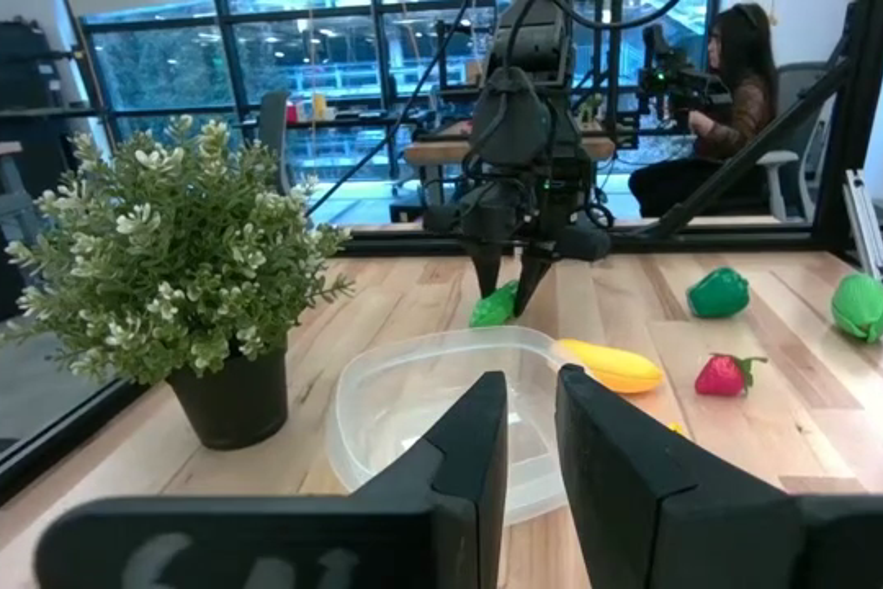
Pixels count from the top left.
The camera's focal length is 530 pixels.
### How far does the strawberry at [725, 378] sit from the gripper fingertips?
It measures 35.5 cm.

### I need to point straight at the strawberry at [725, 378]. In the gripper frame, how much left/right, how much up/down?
The gripper should go 18.2 cm to the right and 14.2 cm down.

